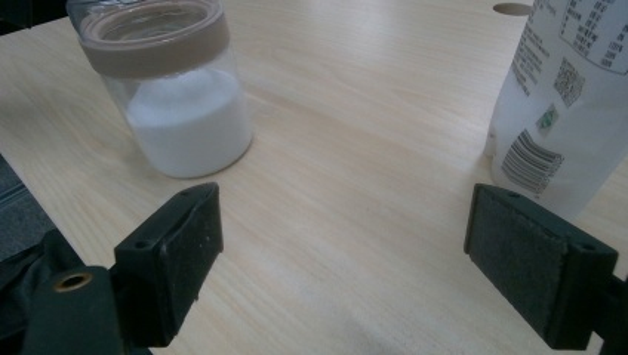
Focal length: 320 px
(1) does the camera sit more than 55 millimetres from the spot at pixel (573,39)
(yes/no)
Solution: Yes.
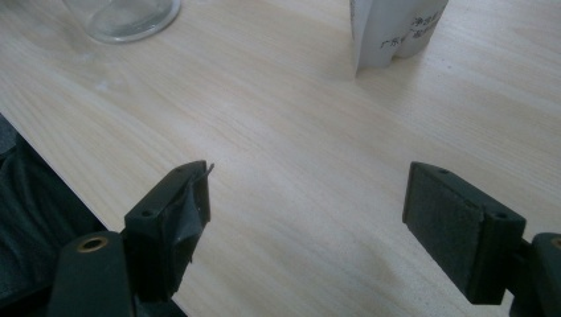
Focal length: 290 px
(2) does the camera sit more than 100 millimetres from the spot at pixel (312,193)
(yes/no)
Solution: Yes.
